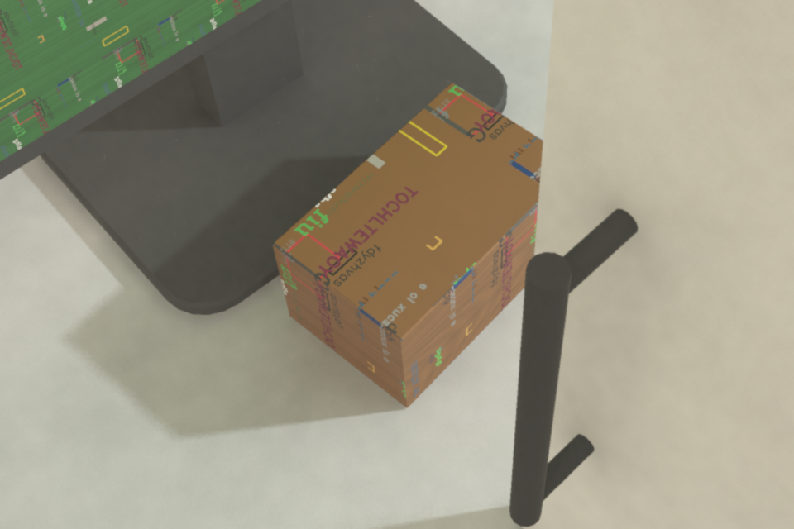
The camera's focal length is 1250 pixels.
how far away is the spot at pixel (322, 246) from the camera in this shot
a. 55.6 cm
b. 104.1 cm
a
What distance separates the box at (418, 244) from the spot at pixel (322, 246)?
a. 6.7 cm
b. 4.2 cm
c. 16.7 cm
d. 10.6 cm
b
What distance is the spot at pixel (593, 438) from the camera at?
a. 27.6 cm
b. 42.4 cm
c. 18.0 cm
b
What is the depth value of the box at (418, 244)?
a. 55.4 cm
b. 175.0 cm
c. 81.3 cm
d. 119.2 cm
a
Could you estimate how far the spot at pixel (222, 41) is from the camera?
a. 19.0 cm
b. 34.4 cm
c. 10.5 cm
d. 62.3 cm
d
